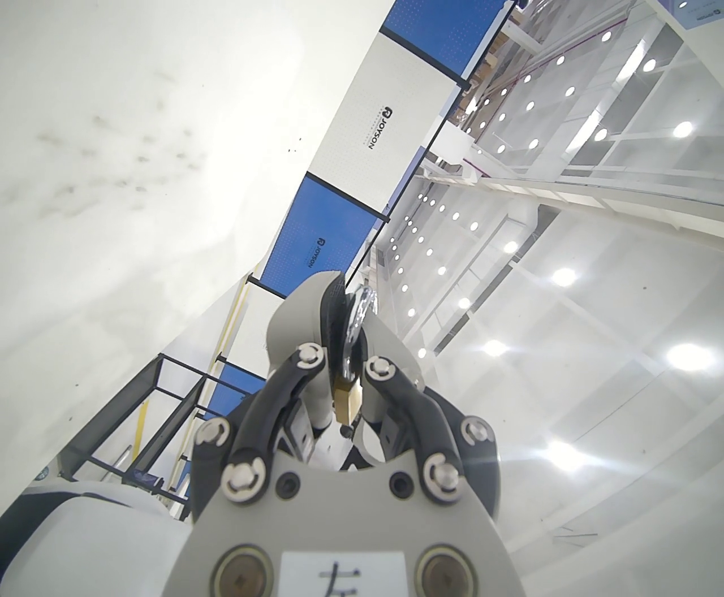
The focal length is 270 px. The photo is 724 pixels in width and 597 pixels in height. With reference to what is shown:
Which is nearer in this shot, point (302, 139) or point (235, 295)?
point (302, 139)

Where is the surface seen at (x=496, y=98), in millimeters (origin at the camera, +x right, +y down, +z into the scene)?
(5614, -7775, 10008)

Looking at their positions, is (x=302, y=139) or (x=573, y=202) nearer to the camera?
(x=302, y=139)

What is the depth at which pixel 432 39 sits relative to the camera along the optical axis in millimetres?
2255

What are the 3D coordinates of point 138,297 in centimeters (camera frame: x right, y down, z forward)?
(-16.8, 0.0, 20.6)

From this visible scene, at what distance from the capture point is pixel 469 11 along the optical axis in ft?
6.914

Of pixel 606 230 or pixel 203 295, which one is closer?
pixel 203 295

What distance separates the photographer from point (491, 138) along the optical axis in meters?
9.844

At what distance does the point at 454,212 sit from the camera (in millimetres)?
10599

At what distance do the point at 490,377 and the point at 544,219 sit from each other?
5.059 metres

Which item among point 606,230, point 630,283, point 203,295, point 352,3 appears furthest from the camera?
point 606,230

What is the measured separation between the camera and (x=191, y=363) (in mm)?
3137

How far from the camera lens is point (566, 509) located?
17.055ft

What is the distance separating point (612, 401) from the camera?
495.0 cm

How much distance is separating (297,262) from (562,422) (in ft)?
22.128

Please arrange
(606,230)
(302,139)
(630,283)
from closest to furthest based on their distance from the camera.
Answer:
(302,139), (630,283), (606,230)

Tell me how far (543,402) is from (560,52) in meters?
10.802

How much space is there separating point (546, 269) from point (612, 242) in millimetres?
1718

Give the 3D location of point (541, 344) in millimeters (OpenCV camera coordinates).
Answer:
(4882, 1188, 6799)

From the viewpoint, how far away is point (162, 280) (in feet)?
0.745

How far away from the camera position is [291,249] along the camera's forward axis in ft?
10.981

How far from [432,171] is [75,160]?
11.998 metres

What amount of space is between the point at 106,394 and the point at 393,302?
11473 mm
